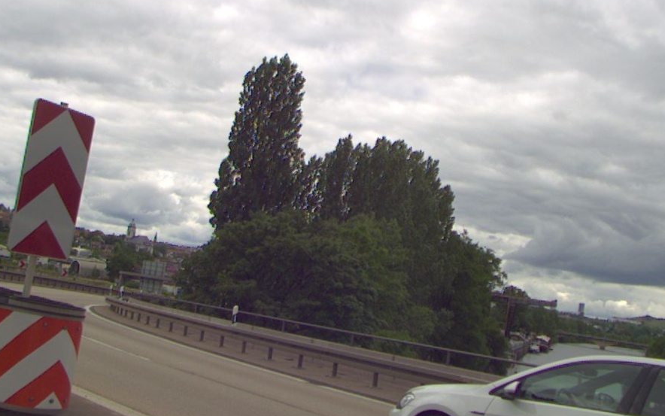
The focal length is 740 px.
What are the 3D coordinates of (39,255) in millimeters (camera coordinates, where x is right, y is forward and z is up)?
(-2389, 5900, -370)

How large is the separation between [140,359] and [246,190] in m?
32.9

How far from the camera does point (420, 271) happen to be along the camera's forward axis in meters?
72.9

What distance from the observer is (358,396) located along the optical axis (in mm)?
15094

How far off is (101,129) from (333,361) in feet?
38.0

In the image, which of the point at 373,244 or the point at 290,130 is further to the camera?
the point at 373,244

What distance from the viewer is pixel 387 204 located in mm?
70373

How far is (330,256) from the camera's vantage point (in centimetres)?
3951

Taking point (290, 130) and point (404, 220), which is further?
point (404, 220)

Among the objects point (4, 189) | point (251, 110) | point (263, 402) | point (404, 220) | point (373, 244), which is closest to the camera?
point (4, 189)

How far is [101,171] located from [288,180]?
41.1 meters

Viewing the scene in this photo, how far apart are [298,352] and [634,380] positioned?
12.5 meters

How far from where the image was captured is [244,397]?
10.9 meters

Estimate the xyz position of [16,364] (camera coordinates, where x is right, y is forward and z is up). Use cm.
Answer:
(-238, 538, -113)

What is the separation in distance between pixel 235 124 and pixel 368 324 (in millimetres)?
15630

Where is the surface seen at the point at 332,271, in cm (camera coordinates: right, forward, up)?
(-3, 4242, -351)

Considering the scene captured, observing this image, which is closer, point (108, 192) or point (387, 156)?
point (108, 192)

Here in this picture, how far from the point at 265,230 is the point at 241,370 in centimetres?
2279

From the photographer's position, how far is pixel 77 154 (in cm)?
614

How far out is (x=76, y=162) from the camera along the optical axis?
6.16 meters

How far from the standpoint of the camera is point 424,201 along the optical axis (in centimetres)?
7851

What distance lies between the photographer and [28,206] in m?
5.80

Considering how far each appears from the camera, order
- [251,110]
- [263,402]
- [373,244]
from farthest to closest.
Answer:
[373,244], [251,110], [263,402]
